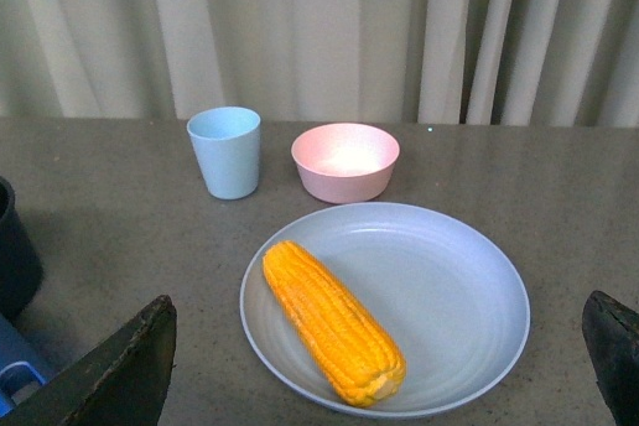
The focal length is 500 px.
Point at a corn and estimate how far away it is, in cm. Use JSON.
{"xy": [352, 348], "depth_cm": 32.0}
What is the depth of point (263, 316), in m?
0.378
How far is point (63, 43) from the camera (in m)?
0.664
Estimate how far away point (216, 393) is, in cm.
34.4
